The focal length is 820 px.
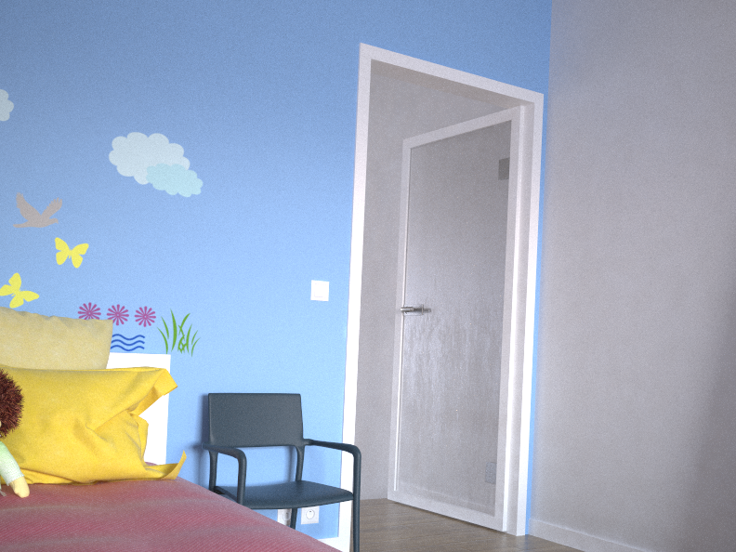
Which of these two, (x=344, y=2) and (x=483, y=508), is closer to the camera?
(x=344, y=2)

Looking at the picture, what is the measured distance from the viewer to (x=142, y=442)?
7.74 feet

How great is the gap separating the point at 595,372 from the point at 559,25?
1.68 meters

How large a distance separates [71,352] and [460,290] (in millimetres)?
2258

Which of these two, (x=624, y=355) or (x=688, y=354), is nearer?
(x=688, y=354)

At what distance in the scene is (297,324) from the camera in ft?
10.8

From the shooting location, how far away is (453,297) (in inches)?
171

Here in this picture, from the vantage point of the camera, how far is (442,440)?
430 centimetres

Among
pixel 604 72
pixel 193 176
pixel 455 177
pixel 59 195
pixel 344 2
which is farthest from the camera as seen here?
pixel 455 177

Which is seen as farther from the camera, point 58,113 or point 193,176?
point 193,176

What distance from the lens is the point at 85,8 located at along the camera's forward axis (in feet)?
9.64

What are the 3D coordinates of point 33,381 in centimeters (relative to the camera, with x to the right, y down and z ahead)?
(-87, 28, 216)

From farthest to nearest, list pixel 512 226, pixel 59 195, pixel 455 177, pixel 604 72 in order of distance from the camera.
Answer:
pixel 455 177, pixel 512 226, pixel 604 72, pixel 59 195

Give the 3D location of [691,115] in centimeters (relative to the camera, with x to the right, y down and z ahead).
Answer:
(130, -64, 333)

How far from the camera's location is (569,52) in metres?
3.97

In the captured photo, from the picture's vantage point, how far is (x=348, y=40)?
3489mm

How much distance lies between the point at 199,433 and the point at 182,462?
71cm

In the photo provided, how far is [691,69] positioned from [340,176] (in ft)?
4.85

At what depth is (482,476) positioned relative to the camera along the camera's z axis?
403 cm

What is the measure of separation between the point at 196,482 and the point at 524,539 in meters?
1.62

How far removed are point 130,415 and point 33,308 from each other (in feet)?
2.31

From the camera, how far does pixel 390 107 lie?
5.30 metres

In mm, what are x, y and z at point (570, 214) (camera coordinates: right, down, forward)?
(944, -287, 3858)
